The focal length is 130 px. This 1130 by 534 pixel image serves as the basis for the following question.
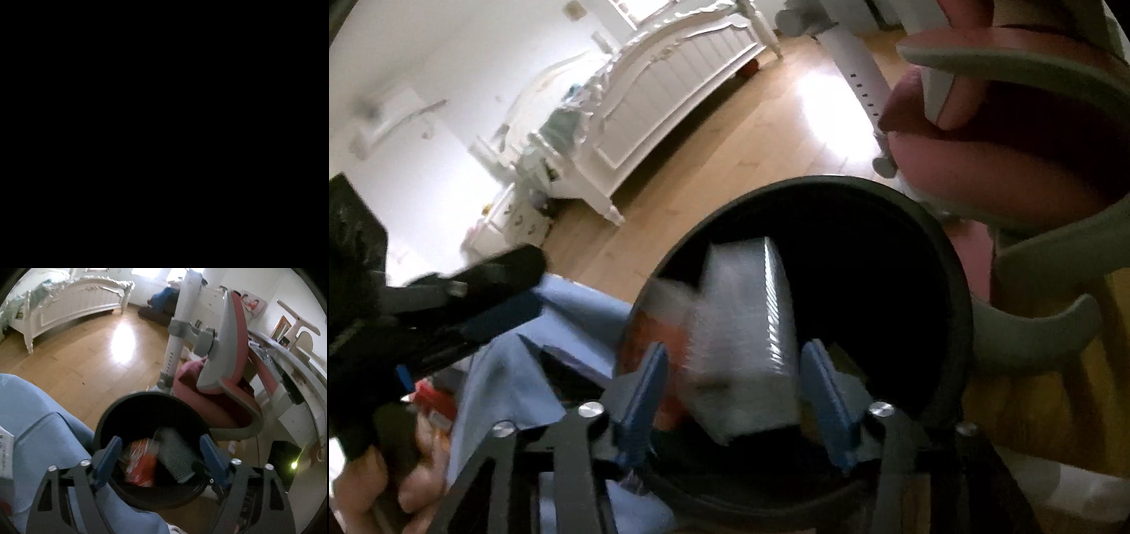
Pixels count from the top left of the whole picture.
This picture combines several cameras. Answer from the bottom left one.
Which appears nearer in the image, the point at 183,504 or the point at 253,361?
the point at 183,504

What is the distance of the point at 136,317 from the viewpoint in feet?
6.51

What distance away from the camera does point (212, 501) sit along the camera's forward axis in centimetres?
59.0

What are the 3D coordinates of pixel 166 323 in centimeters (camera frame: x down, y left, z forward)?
(-153.5, -11.9, 203.2)

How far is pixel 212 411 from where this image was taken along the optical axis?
1.426 feet

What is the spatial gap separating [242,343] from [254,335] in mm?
226

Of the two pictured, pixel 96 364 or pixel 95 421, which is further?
pixel 96 364

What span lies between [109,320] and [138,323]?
0.50m

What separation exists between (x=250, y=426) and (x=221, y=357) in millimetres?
250

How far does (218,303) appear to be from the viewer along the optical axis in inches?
51.88

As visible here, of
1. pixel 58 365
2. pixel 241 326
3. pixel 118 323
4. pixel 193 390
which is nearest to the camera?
pixel 241 326

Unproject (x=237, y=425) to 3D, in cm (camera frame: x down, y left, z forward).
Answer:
(7.8, -28.0, 39.3)

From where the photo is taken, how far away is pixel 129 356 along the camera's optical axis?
1135mm

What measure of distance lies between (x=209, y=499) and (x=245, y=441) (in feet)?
1.54

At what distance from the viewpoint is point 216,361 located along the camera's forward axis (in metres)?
0.37

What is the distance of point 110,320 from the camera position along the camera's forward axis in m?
1.55

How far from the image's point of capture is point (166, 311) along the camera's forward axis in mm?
1852
